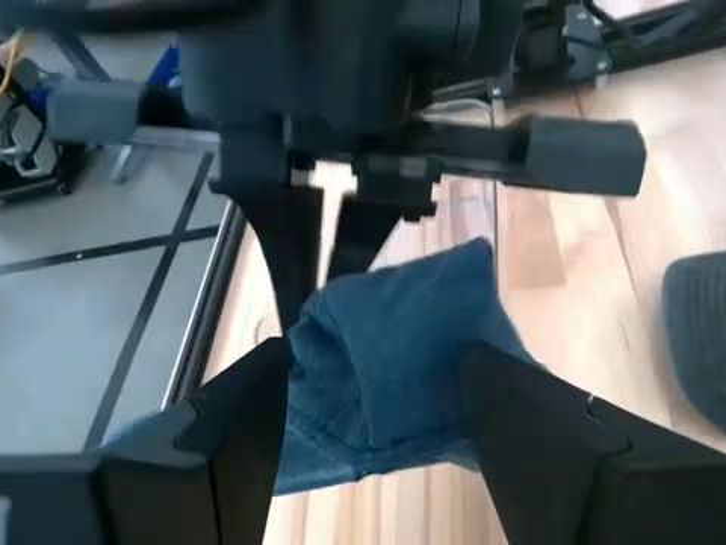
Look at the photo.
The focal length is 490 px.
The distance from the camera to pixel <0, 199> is 276.2 cm.
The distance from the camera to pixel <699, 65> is 52.7 cm.
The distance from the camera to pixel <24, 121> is 246.9 cm.
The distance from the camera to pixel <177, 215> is 223.4 cm.
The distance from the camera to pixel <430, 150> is 15.7 cm.
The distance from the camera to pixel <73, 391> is 174.9 cm.
